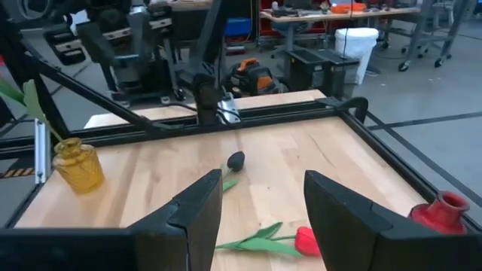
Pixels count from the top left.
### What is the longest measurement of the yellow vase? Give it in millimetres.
109 millimetres

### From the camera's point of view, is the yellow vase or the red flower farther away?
the yellow vase

